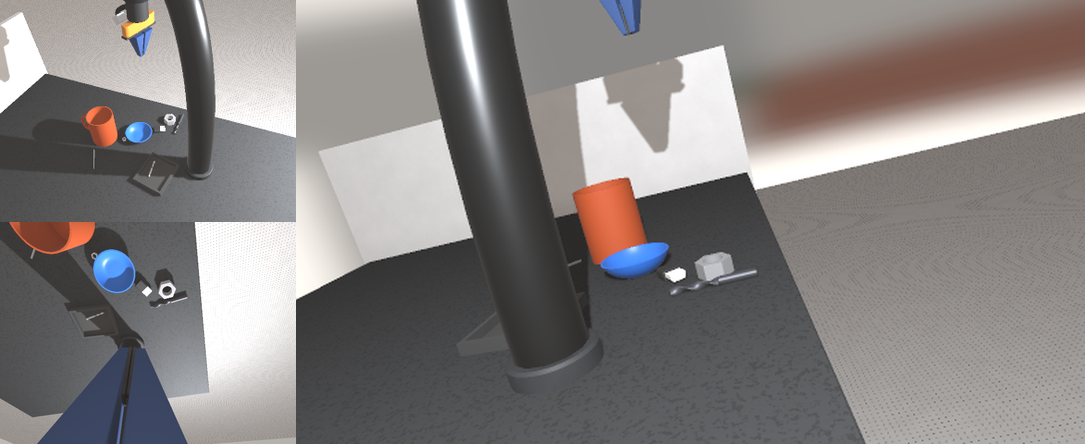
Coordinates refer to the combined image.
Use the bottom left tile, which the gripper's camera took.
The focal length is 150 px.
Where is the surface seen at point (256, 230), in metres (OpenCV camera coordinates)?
(0.741, -0.694, 1.002)

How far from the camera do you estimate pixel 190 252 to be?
0.334 m

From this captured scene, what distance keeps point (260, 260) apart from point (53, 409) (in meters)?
1.697

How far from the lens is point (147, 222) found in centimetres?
30.2

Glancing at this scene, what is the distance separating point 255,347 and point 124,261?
1.845 m

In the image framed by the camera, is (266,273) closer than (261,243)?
No

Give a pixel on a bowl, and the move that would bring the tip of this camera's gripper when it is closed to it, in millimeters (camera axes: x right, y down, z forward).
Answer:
[114, 271], offset (-71, -164, 249)

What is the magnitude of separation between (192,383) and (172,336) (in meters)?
0.285

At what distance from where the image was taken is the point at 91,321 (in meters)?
0.448

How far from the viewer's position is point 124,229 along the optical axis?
309 millimetres

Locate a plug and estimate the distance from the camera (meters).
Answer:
(143,287), 0.370 meters

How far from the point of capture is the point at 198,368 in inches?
22.76

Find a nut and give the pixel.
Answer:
(170, 292)

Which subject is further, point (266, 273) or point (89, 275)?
point (266, 273)

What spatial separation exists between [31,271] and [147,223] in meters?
0.301

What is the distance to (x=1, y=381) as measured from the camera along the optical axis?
65.1cm

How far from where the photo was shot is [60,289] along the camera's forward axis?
1.284 feet

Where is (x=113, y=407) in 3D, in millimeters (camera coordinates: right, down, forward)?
(-15, 32, 63)

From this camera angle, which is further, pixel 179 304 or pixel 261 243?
pixel 261 243

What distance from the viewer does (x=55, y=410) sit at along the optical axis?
80.6 cm
